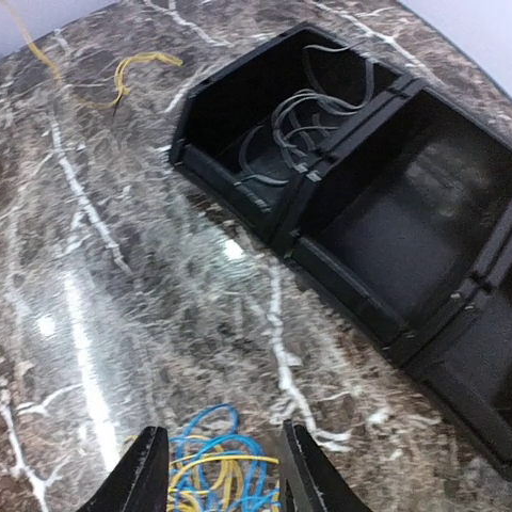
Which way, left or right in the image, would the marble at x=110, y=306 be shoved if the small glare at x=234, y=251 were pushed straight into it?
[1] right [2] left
[2] left
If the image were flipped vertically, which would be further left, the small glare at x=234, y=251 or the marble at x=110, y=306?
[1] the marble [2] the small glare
[1] the marble
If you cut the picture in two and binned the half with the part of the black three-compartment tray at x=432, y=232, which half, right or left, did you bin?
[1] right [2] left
[1] right
